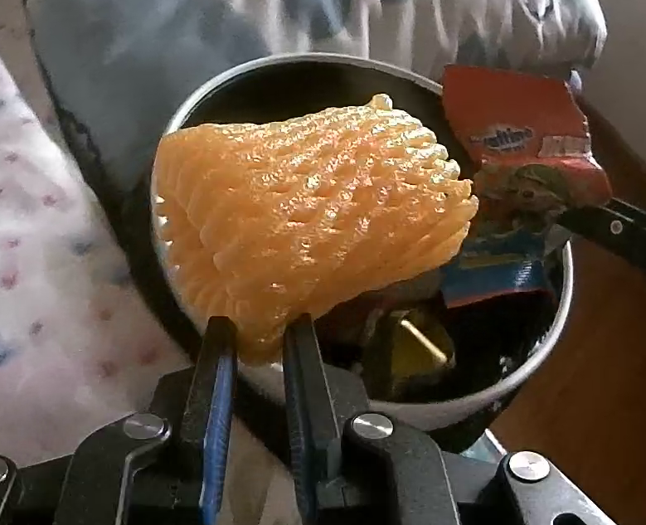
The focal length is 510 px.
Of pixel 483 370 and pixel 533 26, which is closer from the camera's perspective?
pixel 483 370

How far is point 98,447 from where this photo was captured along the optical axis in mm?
68

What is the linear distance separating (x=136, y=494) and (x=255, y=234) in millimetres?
54

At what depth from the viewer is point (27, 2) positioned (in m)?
0.28

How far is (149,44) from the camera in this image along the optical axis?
0.27 meters

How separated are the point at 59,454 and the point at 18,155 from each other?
138 mm

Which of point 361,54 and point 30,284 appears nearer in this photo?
point 30,284

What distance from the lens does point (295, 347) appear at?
0.313 ft

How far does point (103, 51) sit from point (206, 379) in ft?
0.85

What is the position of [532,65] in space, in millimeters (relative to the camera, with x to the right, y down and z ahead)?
(204, -178, 431)

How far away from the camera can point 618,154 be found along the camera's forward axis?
141.8cm

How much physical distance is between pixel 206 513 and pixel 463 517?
0.04 m

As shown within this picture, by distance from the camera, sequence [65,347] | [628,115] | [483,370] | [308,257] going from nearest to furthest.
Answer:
1. [308,257]
2. [65,347]
3. [483,370]
4. [628,115]

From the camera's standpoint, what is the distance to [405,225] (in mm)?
119

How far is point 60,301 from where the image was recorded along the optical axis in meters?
0.17

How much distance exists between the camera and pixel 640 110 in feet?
4.25

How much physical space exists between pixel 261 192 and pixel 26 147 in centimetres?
16.7

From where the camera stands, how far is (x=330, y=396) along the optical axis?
8.3cm

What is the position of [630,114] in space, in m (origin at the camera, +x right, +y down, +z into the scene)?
(0.969, -0.414, 1.334)

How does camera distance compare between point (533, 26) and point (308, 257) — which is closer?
point (308, 257)

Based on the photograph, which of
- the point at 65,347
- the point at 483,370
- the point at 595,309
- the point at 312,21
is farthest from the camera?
the point at 595,309

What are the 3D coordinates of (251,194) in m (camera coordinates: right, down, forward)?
(-0.014, -0.014, 0.101)
